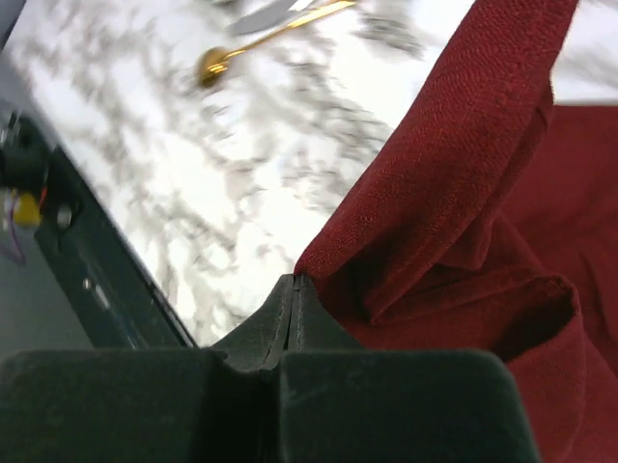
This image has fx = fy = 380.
Q1. Which side of the spoon near (x=213, y=65) are the jaws on in the picture, left or right?
A1. right

Q2. Assess: does a 16 centimetres forward motion of the gripper take the fingertips past the knife near (x=273, y=14)?
A2. no

Q3. From the camera's view, is the knife near (x=273, y=14) to the right of my hand?
A3. no

Q4. Does a forward translation of 20 centimetres leave the gripper's fingertips short of the point level with the spoon near (x=213, y=65)?
A4. yes

